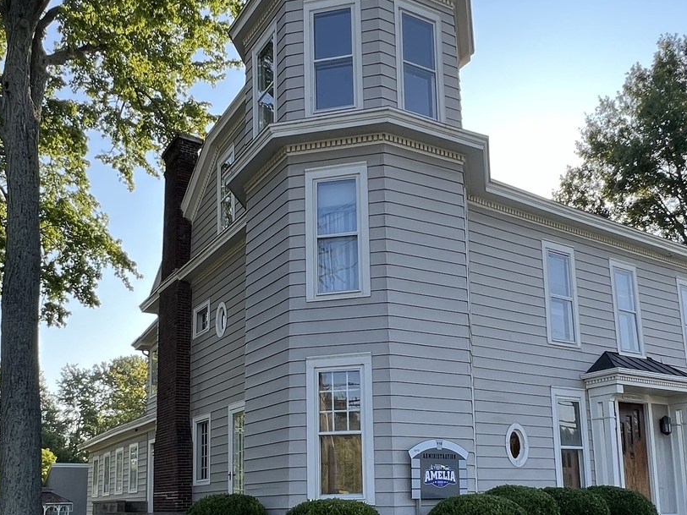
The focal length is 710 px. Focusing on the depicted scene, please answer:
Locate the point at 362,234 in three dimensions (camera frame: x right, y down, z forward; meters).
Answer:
(0.27, -0.25, 10.61)

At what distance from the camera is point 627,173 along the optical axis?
27.8 m

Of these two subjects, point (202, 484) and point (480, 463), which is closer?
point (480, 463)

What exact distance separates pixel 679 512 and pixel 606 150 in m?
17.8

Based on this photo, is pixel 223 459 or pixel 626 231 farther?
pixel 626 231

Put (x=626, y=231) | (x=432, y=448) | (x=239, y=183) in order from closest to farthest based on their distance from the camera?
(x=432, y=448) → (x=239, y=183) → (x=626, y=231)

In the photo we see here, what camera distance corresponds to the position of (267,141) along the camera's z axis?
11.1 meters

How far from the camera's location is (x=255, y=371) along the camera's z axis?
1117 centimetres

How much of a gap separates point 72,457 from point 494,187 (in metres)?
52.1

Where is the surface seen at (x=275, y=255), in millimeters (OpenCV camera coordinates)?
(-1064, 54, 11164)

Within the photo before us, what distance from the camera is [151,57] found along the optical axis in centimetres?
1676

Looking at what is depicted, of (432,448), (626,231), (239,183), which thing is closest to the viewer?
(432,448)

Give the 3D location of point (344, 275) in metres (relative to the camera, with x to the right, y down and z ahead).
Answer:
(0.01, 0.34, 10.57)

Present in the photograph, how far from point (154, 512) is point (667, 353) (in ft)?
37.2

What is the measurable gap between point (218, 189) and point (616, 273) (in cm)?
845

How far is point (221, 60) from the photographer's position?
1803cm

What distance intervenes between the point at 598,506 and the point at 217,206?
9.29m

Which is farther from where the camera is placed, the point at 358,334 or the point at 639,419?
the point at 639,419

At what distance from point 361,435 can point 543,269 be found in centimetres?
568

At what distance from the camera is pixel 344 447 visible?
9.79 metres

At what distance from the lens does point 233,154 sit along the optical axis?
46.6ft

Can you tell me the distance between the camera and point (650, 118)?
1069 inches

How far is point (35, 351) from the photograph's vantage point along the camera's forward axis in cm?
1253
